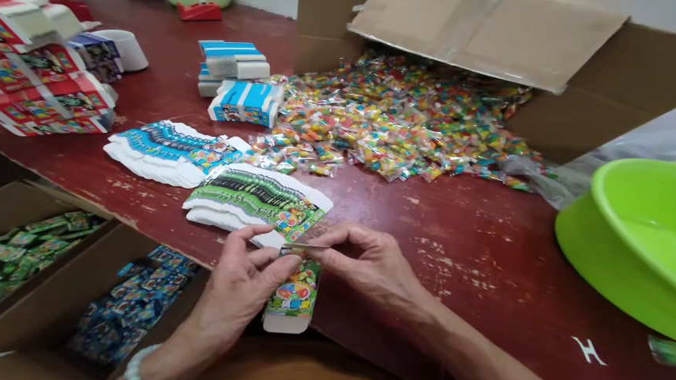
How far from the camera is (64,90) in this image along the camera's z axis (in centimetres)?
31.1

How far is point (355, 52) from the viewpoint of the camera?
56.6cm

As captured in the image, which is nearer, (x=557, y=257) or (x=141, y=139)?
(x=141, y=139)

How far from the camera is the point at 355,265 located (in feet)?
0.80

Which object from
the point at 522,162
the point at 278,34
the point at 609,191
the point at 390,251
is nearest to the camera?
the point at 390,251

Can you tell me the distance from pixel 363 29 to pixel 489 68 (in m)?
0.24

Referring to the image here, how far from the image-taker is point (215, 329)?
205 millimetres

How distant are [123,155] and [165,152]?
0.223ft

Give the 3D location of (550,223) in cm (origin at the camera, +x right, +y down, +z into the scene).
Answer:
(37.8, 7.5, 48.9)

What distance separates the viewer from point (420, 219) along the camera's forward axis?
17.06 inches

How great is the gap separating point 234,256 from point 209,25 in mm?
1174

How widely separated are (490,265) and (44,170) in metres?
0.72

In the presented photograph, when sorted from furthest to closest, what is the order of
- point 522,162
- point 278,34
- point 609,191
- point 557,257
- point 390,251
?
point 278,34 > point 522,162 > point 557,257 > point 609,191 > point 390,251

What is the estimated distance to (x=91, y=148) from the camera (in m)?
0.40

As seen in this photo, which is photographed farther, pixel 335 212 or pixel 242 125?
pixel 242 125

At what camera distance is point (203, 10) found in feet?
2.51

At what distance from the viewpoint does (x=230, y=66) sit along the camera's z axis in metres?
0.46

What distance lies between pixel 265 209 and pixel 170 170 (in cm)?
18.2

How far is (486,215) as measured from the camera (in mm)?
471

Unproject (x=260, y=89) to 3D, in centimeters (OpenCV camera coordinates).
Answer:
(-17.2, -29.3, 50.0)

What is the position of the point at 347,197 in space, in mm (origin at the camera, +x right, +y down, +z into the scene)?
(15, 16, 431)

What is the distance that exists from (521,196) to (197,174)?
0.61 meters
